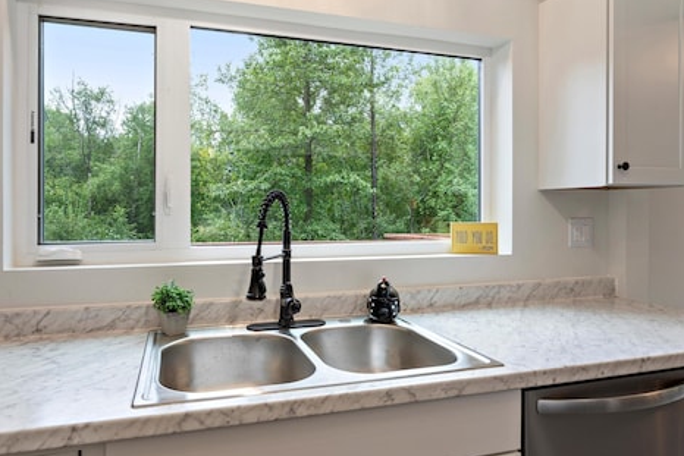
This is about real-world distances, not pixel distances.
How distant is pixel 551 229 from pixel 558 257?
0.41ft

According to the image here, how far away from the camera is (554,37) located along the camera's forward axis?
1.84m

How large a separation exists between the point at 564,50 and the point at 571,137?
1.14 ft

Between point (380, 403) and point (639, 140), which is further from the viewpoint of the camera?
point (639, 140)

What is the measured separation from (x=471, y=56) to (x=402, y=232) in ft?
2.74

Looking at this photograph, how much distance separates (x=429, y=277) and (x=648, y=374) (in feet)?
2.35

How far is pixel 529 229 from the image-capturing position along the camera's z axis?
6.32ft

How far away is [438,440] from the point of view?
1.04 m

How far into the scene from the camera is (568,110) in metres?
1.77

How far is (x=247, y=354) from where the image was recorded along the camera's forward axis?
136 cm

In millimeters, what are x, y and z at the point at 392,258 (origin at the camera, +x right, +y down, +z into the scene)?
(185, 115, 1710)

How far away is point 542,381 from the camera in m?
1.12

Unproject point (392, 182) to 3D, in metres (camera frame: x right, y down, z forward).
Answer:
(0.21, -0.19, 1.88)

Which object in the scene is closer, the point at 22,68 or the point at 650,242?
the point at 22,68

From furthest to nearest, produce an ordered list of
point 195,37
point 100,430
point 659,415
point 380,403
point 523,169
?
1. point 523,169
2. point 195,37
3. point 659,415
4. point 380,403
5. point 100,430

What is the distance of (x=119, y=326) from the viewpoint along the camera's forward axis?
1.33 metres

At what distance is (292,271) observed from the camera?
1566mm

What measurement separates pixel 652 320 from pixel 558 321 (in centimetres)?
33

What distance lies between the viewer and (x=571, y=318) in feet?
5.39

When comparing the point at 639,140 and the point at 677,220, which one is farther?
the point at 677,220

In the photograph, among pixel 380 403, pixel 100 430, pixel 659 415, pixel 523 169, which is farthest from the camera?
pixel 523 169

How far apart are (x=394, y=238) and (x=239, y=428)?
3.79 feet

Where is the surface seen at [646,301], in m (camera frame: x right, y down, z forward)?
(1.31, 0.31, 2.07)
